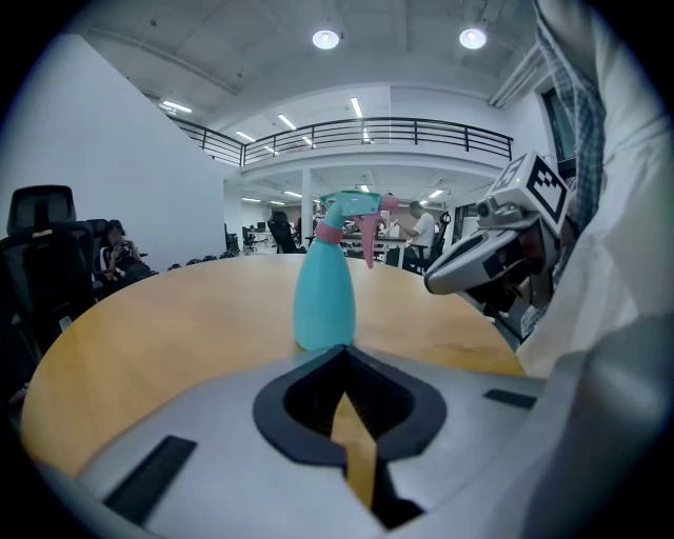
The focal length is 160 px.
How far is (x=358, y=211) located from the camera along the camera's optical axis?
13.5cm

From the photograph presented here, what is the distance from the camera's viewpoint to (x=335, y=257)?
0.150m

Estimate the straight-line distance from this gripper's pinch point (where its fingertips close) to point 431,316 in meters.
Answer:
0.210

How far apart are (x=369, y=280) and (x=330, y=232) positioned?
33.4 centimetres

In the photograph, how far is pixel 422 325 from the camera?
0.736ft

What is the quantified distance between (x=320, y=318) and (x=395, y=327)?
132 mm

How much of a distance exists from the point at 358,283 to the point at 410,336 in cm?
23.6

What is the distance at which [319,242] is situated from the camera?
5.86 inches

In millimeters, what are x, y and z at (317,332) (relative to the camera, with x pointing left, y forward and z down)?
(22, 154, 65)

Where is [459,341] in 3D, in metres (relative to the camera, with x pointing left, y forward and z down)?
(-0.167, 0.179, 0.102)

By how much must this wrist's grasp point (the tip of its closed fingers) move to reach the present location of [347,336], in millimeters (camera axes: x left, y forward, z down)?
(0, 53, 20)

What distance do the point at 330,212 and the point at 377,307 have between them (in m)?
0.208

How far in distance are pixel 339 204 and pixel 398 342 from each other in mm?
179

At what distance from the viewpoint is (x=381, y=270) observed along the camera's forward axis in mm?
582

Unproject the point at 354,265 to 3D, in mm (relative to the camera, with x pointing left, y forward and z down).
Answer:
(-60, 640, -12)

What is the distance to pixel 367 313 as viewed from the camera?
0.884ft

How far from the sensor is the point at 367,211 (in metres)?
0.134

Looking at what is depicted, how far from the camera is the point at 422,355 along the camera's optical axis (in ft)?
0.532

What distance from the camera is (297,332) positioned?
0.169m

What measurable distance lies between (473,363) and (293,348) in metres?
0.214

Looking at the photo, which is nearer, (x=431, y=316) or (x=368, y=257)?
(x=368, y=257)
